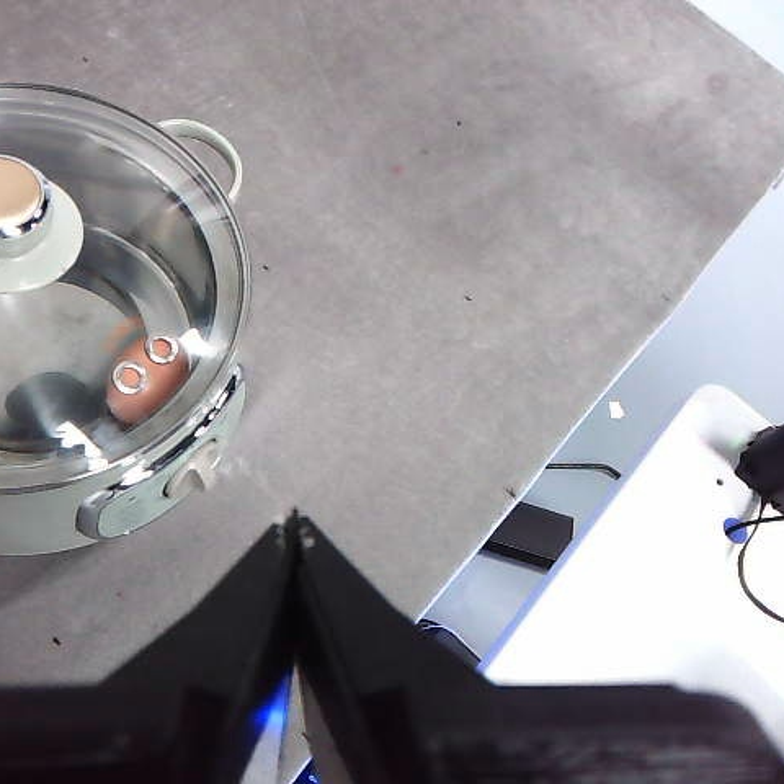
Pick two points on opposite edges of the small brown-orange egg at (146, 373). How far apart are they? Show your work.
Actual size ≈ 5.1 cm
Edges: (112, 409), (177, 343)
Size in the image = √((177 − 112)² + (409 − 343)²) = 93 px
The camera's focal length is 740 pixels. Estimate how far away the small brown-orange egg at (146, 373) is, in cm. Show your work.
Distance from the camera = focal length × actual size ÷ size in the image = 740 × 5.1 ÷ 93 = 40.6 cm
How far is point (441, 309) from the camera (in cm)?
59.4
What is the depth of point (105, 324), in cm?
47.1
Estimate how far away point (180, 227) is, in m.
0.436
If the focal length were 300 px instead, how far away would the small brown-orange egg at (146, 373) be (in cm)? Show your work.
Distance from the camera = focal length × actual size ÷ size in the image = 300 × 5.1 ÷ 93 = 16.5 cm
